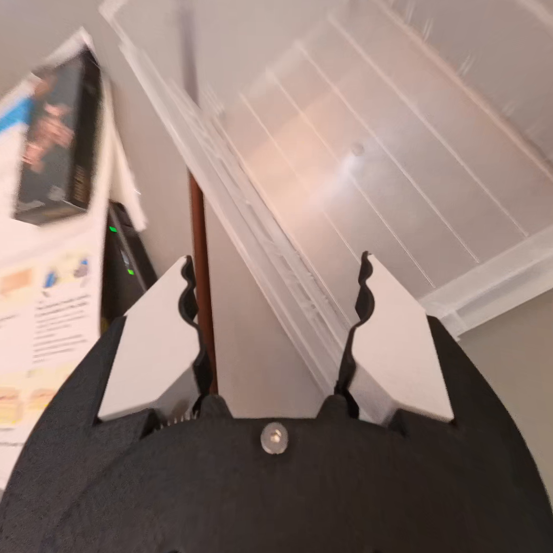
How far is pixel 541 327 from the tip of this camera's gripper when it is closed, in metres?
0.192

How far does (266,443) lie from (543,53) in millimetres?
305

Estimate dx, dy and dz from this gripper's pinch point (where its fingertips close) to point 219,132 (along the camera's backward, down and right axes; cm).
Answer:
(-9.0, -13.4, -5.9)

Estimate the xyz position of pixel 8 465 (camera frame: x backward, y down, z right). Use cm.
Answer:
(-22.0, 17.9, -25.4)

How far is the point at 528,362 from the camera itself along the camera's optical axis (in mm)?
162

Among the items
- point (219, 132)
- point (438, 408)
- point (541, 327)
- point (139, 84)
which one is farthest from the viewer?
point (139, 84)

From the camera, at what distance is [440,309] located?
17.8 centimetres

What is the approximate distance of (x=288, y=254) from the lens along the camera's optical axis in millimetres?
210

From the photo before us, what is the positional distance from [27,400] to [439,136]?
437 millimetres

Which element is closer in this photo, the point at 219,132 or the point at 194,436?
the point at 194,436

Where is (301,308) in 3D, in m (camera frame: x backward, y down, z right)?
(-0.203, 0.028, 0.022)

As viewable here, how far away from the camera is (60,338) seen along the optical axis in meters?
0.223

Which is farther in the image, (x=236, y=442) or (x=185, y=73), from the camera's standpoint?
(x=185, y=73)

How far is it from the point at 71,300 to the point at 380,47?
0.368 m

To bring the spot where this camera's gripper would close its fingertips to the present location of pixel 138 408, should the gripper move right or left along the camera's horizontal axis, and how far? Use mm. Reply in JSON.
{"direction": "left", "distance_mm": 35}

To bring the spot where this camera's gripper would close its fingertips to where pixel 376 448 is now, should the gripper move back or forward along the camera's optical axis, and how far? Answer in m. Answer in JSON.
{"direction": "back", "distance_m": 0.104}

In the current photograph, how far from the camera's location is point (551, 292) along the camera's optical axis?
161mm

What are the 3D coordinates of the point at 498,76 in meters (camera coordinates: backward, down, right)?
(-0.177, -0.153, 0.169)

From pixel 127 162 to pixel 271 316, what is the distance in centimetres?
24.4

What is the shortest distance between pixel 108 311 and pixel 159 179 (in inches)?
5.87

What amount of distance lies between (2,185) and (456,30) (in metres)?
0.544

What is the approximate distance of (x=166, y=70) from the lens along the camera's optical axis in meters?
0.259

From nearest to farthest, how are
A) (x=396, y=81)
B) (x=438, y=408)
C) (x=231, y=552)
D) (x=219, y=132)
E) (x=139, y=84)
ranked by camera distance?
(x=231, y=552)
(x=438, y=408)
(x=396, y=81)
(x=219, y=132)
(x=139, y=84)

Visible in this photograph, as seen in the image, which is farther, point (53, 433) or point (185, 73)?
point (185, 73)

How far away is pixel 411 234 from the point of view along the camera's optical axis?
0.187 m

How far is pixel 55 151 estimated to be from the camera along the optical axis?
24.5 centimetres

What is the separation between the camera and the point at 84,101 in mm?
255
